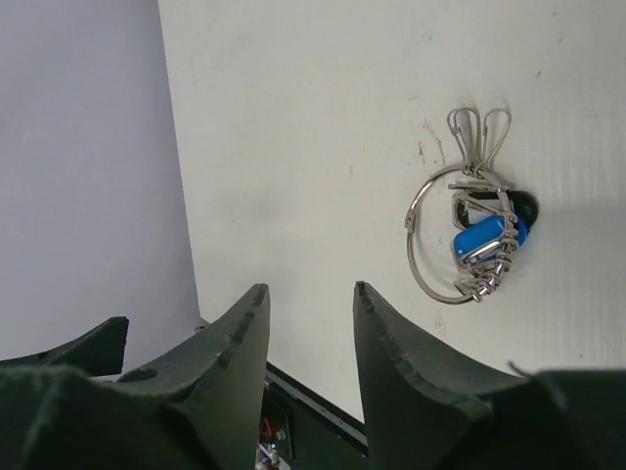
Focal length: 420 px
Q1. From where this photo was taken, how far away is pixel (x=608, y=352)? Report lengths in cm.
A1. 20.0 centimetres.

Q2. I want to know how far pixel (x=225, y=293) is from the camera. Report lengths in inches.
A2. 25.8 inches.

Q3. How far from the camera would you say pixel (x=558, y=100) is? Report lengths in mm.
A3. 203 millimetres.

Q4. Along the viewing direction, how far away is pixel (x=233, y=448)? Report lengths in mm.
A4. 82 millimetres.

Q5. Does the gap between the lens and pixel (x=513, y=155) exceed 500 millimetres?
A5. No.

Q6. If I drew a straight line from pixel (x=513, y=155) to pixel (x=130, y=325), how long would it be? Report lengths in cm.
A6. 75.7 centimetres.

